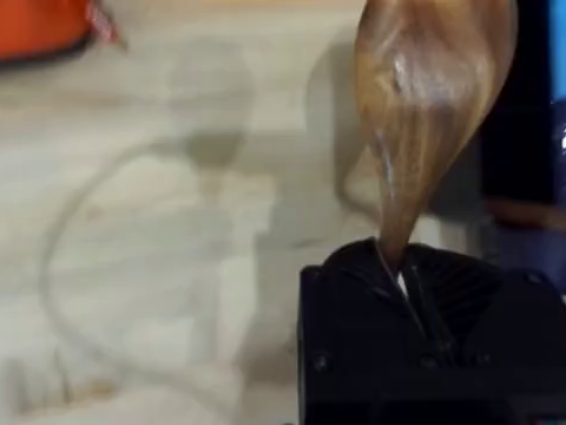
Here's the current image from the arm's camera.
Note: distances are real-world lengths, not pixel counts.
Tell me the distance between the spot at (124, 56) and the spot at (67, 230). A rough figure will do.
Answer: 6 inches
How far into the scene is the spot at (124, 56), counting from the camera? A rough figure will do.
Answer: 14 inches
Measure how far the spot at (530, 236) and the spot at (153, 32) are from each other. A rough figure will do.
Answer: 13 inches
Estimate the real-world distance between the spot at (65, 220) and the spot at (217, 299). A rough figure will do.
Answer: 5 inches
